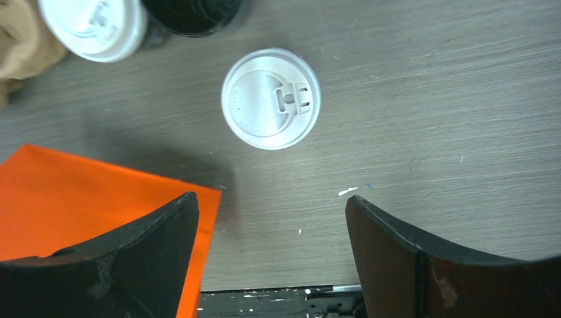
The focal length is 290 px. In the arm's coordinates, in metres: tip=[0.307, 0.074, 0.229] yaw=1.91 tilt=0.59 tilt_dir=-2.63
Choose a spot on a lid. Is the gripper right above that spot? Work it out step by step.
Lid: pixel (271, 94)
Going straight down, the gripper lands at: (288, 145)
Offset right in the image ≈ -0.015 m
Offset up in the image ≈ 0.045 m
Image right, in the arm's axes = (cos(yaw), sin(yaw)) = (cos(1.91), sin(1.91)) = (-0.333, 0.943)
Image up, in the arm's axes = (-sin(yaw), cos(yaw)) = (-0.943, -0.333)
Move = offset right * image right + offset up * image up = -0.015 * (-0.333, 0.943) + 0.045 * (-0.943, -0.333) = (-0.037, -0.029) m
New position = tip + move = (0.307, 0.074) + (-0.037, -0.029) = (0.270, 0.045) m
Distance to move = sqrt((-0.037)^2 + (-0.029)^2) = 0.047 m
Lined up (within 0.02 m)? 0.047 >= 0.02, so no
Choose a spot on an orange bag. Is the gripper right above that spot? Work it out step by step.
Orange bag: pixel (71, 195)
Going straight down, the gripper lands at: (288, 145)
Offset right in the image ≈ -0.208 m
Offset up in the image ≈ -0.049 m
Image right, in the arm's axes = (cos(yaw), sin(yaw)) = (cos(1.91), sin(1.91)) = (-0.333, 0.943)
Image up, in the arm's axes = (-sin(yaw), cos(yaw)) = (-0.943, -0.333)
Move = offset right * image right + offset up * image up = -0.208 * (-0.333, 0.943) + (-0.049) * (-0.943, -0.333) = (0.115, -0.180) m
New position = tip + move = (0.307, 0.074) + (0.115, -0.180) = (0.422, -0.106) m
Distance to move = sqrt(0.115^2 + (-0.180)^2) = 0.214 m
Lined up (within 0.02 m)? 0.214 >= 0.02, so no
